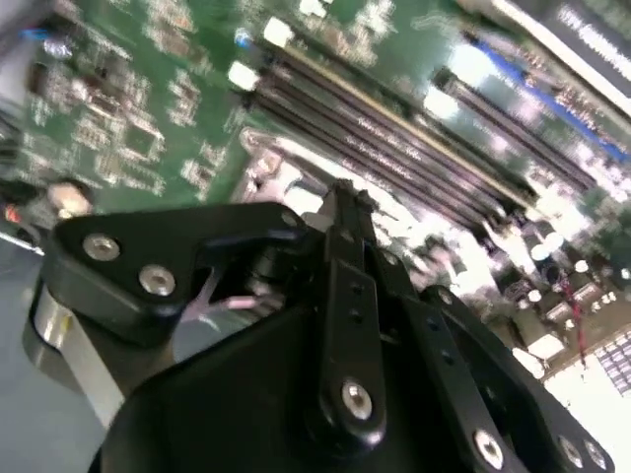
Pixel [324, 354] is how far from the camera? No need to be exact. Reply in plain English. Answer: The camera is separated from pixel [324, 354] by 7 cm.
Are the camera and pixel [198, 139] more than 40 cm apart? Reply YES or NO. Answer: NO.
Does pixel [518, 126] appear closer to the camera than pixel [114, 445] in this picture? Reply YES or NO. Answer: NO.
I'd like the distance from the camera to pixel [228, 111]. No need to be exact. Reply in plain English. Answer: The photo places pixel [228, 111] at a depth of 18 cm.
